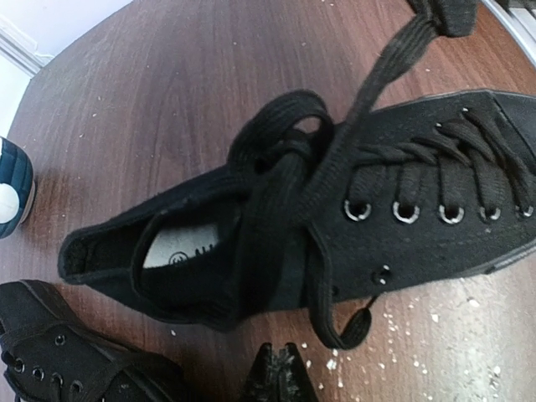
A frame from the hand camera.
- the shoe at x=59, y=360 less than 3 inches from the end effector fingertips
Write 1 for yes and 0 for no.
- 0
